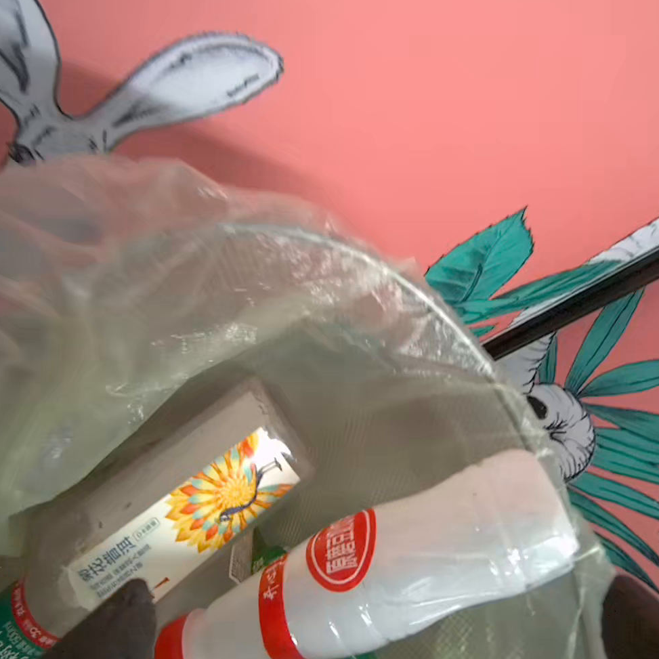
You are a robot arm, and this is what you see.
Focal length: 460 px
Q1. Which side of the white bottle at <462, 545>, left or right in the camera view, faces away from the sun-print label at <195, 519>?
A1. Right.

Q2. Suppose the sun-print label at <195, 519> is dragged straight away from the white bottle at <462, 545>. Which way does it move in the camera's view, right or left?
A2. Left.

